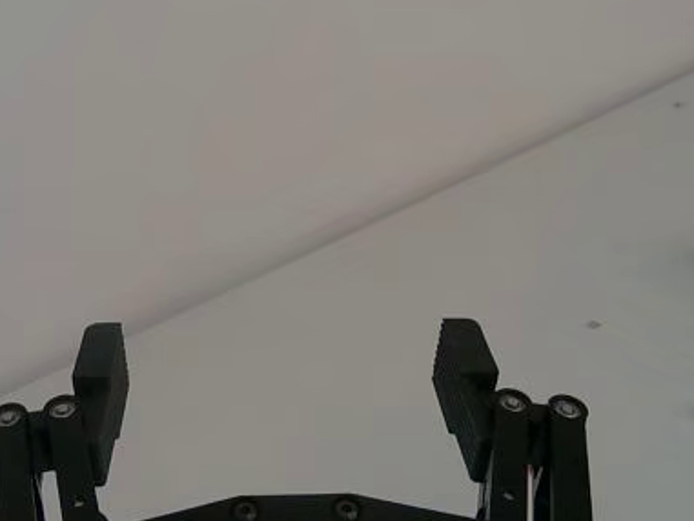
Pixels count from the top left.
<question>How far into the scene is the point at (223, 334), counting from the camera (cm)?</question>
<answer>Roughly 40.7 centimeters</answer>
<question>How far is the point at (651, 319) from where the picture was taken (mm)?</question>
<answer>Roughly 361 millimeters</answer>
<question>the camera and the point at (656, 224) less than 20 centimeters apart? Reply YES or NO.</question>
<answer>NO</answer>
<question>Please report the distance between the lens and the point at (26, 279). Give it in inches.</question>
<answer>Roughly 14.8 inches</answer>
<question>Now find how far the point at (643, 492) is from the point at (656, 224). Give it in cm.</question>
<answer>Roughly 18.7 centimeters</answer>
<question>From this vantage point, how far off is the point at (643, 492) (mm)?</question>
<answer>Roughly 281 millimeters</answer>
